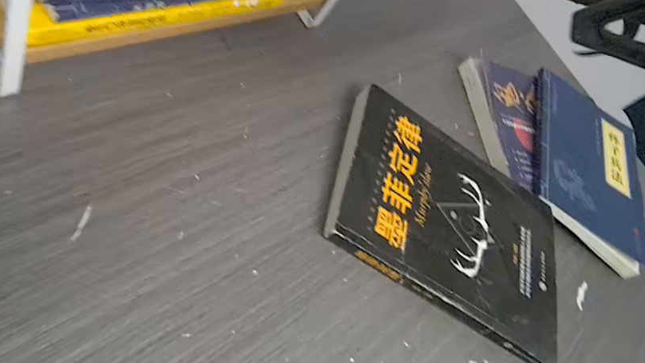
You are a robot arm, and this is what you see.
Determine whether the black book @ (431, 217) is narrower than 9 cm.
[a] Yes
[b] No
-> b
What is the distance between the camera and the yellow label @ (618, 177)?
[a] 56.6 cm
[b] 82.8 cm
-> a
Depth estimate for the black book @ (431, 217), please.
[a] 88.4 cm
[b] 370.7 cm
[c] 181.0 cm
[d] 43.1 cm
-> d
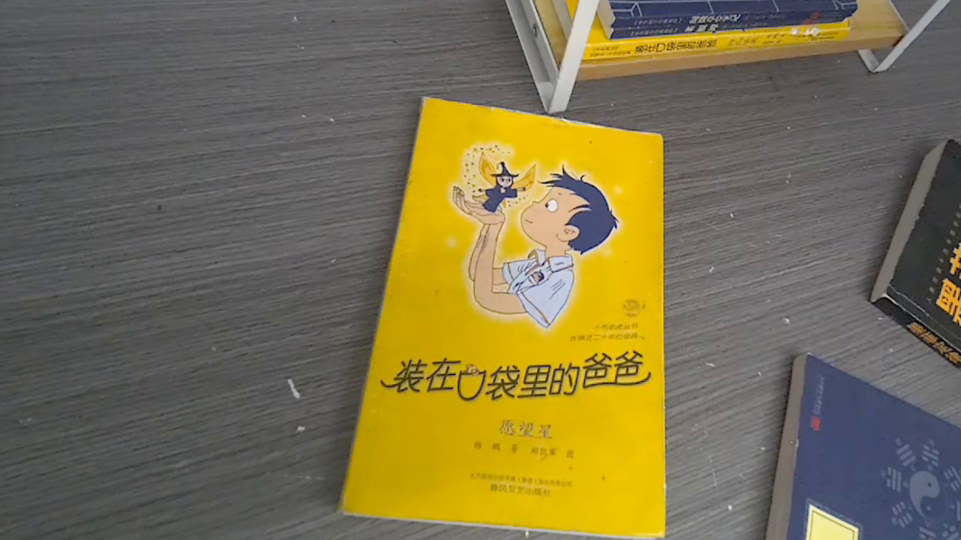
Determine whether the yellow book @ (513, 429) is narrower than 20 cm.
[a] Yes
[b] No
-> a
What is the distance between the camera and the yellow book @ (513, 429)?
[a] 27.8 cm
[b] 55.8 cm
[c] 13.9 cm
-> a
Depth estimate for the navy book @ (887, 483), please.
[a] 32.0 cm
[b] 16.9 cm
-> a
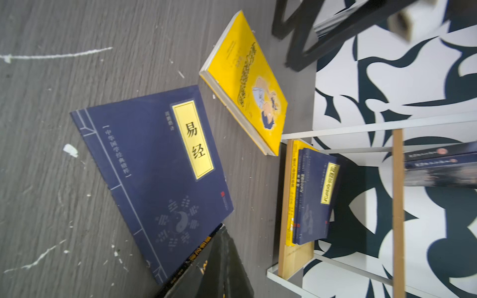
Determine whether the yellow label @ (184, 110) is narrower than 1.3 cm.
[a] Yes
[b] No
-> b
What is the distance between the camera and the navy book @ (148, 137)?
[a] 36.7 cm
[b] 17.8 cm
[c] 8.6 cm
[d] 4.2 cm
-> b
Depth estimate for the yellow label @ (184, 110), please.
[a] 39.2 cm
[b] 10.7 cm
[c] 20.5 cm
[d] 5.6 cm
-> c
